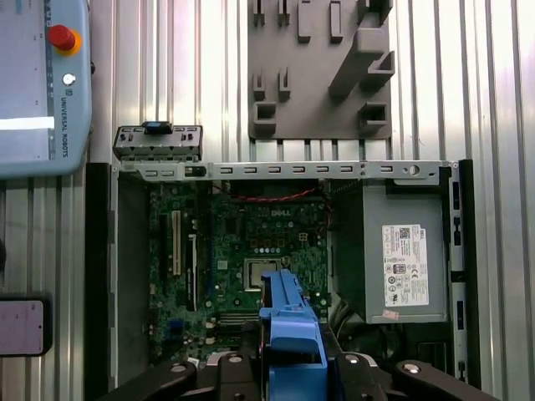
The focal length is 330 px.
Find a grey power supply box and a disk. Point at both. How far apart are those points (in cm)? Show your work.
Grey power supply box: pixel (393, 260), depth ≈ 31.6 cm
Disk: pixel (292, 321), depth ≈ 13.2 cm
Difference in the image plane ≈ 11.1 cm
Depth difference = 31.6 - 13.2 = 18.4 cm
Straight-line distance = √(difference in the image plane² + depth difference²) = √(11.1² + 18.4²) = 21.5 cm
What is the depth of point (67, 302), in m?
0.46
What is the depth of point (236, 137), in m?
0.48
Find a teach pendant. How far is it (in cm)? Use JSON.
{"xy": [42, 83], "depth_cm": 43.7}
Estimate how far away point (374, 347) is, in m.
0.46
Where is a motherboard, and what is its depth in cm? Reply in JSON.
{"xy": [252, 260], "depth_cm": 44.7}
